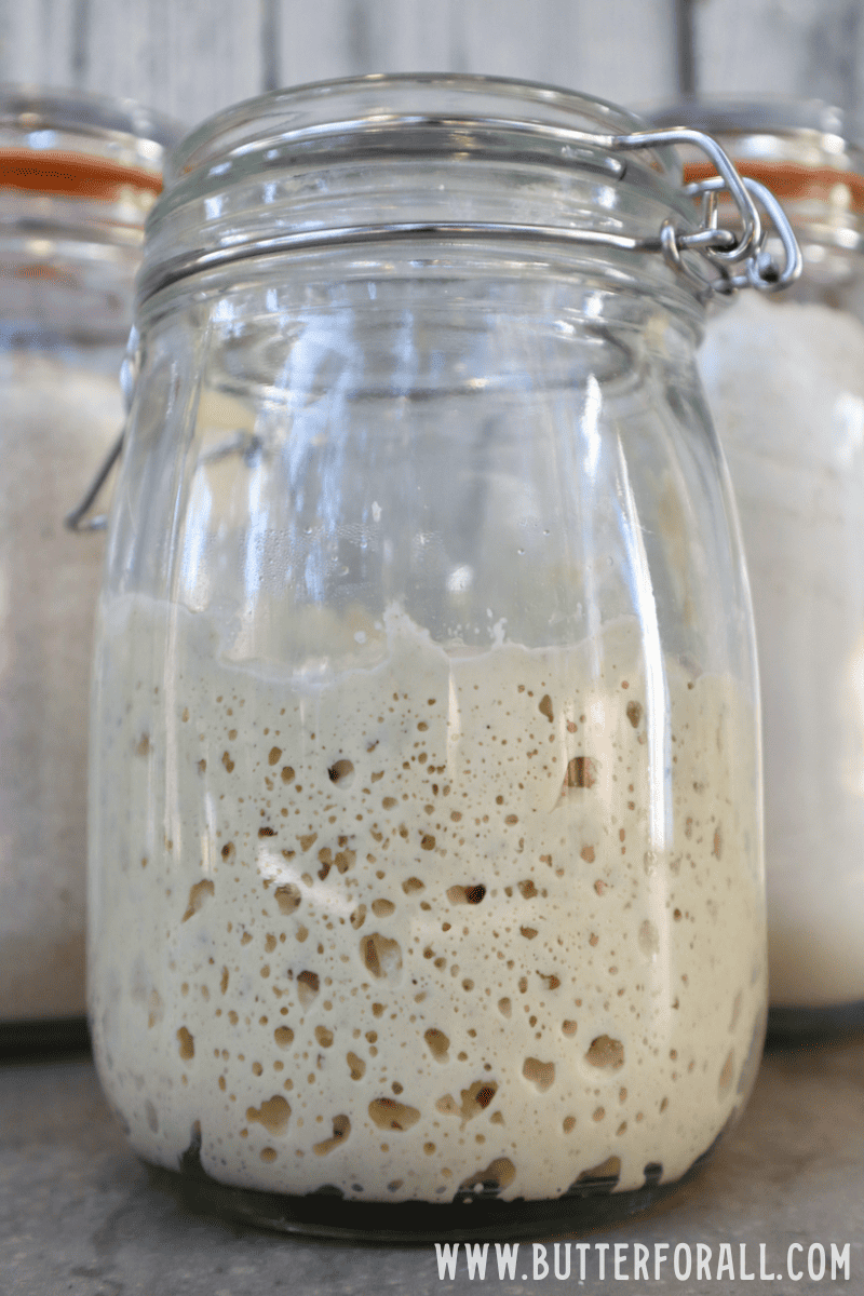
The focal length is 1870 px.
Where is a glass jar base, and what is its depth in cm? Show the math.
Position in the image: (413, 1216)
Edge pixels: (151, 1185), (688, 1180)
Size in the image = √((688 − 151)² + (1185 − 1180)²) = 537 px
Real size ≈ 7.9 cm
Distance = focal length × real size ÷ size in the image = 1870 × 7.9 ÷ 537 = 27.5 cm
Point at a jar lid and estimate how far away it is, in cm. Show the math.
Position in the image: (472, 188)
Edge pixels: (171, 173), (746, 188)
Size in the image = √((746 − 171)² + (188 − 173)²) = 575 px
Real size ≈ 9.0 cm
Distance = focal length × real size ÷ size in the image = 1870 × 9.0 ÷ 575 = 29.3 cm
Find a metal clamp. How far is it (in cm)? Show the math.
Position in the image: (112, 455)
Edge pixels: (82, 532), (134, 325)
Size in the image = √((134 − 82)² + (532 − 325)²) = 213 px
Real size ≈ 4.1 cm
Distance = focal length × real size ÷ size in the image = 1870 × 4.1 ÷ 213 = 36.0 cm
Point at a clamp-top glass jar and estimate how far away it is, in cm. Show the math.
Position in the image: (423, 675)
Edge pixels: (423, 84), (432, 1236)
Size in the image = √((432 − 423)² + (1236 − 84)²) = 1152 px
Real size ≈ 17.6 cm
Distance = focal length × real size ÷ size in the image = 1870 × 17.6 ÷ 1152 = 28.6 cm
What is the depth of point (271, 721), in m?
0.28
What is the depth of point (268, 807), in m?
0.28
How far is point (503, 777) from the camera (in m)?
0.27
